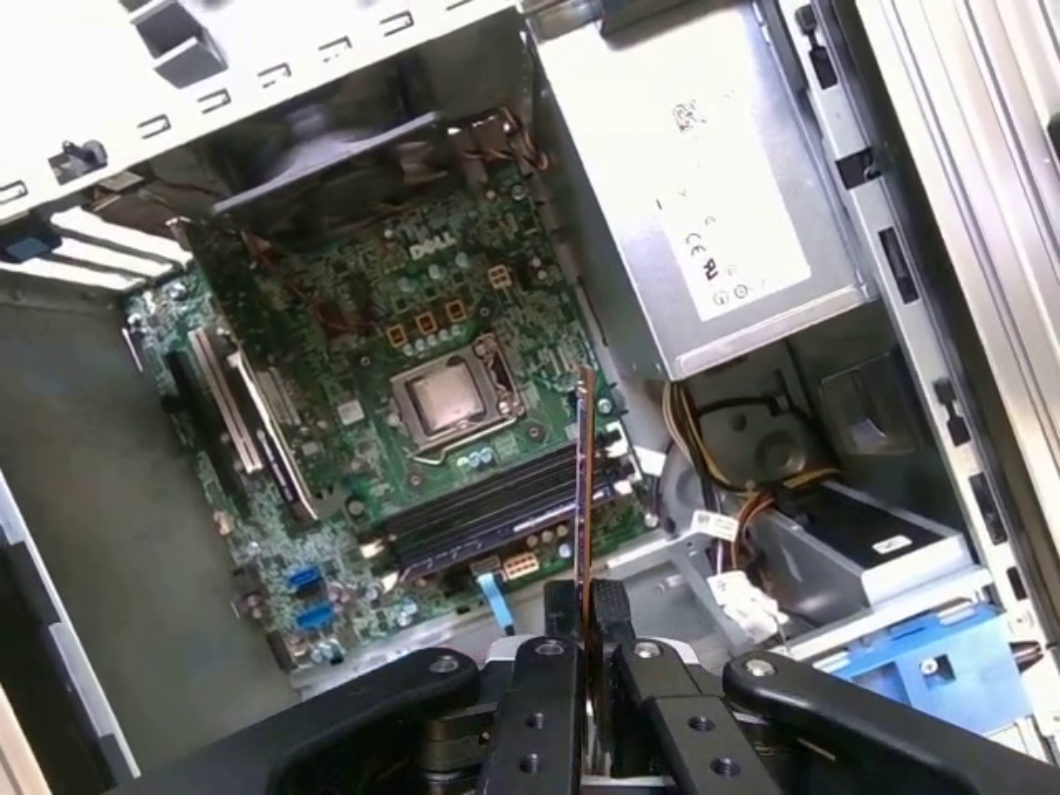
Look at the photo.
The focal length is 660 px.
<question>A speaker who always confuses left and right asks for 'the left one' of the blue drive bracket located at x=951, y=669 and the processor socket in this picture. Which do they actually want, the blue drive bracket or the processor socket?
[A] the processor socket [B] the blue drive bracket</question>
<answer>B</answer>
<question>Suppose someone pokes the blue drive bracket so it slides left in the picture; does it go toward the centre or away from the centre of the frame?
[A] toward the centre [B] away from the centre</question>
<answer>A</answer>
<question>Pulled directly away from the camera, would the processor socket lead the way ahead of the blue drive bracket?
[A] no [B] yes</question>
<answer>B</answer>
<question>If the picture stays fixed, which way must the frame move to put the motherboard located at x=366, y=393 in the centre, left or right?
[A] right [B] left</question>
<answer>B</answer>
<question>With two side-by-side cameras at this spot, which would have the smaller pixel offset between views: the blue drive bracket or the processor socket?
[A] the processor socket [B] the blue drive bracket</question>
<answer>A</answer>
